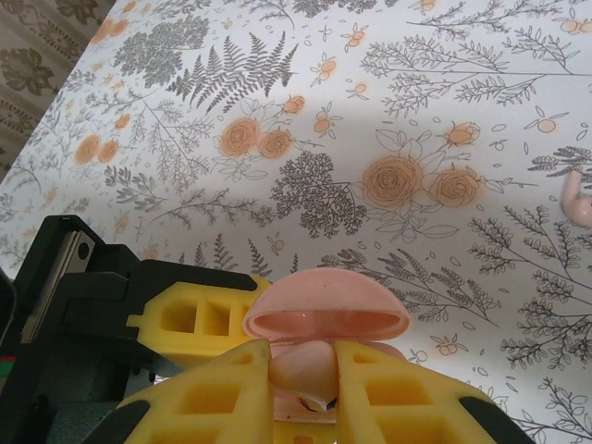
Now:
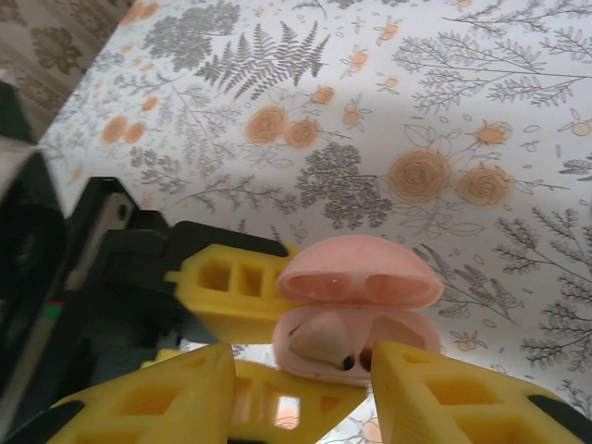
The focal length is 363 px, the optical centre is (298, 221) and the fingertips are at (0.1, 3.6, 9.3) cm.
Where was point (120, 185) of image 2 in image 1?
[81, 221]
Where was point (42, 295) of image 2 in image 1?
out of view
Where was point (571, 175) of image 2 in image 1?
[540, 172]
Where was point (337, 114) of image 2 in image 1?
[308, 122]
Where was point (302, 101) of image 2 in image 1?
[273, 111]
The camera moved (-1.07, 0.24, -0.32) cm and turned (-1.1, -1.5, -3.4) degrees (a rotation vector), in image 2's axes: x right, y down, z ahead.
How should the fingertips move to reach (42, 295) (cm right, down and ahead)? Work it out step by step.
In image 1: out of view, so can't triangulate
Depth ≈ 9.9 cm
Right of the camera = (x - centre x) × depth / focal length = (42 - 298) × 9.9 / 363 = -7.0 cm
Down from the camera = (y - centre y) × depth / focal length = (295 - 221) × 9.9 / 363 = 2.0 cm
Offset = (right, down, depth) - fingertips = (-7.0, 2.0, 9.9) - (0.1, 3.6, 9.3) = (-7.1, -1.6, 0.6) cm
Would the fingertips close on that exact spot? no
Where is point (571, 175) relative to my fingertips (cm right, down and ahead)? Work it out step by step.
In image 1: (540, 172)
Lens distortion: small
Without the rotation = (540, 172) rotated by (1.1, 1.5, 3.4) degrees = (557, 179)
Parallax in x = 557 - 571 = -14 px
Pixels from centre = 557 - 298 = 259 px
Depth = (focal length × move right - pixels from centre × move ahead) / parallax = (363 × (-1.07) - 259 × (-0.32)) / (-14) = (-388.41 - (-82.88)) / (-14) = -305.53 / (-14) = 21.8 cm
Right of the camera ≈ 16.7 cm
Down from the camera ≈ -2.8 cm
Offset = (right, down, depth) - fingertips = (16.7, -2.8, 21.8) - (0.1, 3.6, 9.3) = (16.6, -6.4, 12.5) cm
Would the fingertips close on that exact spot? no
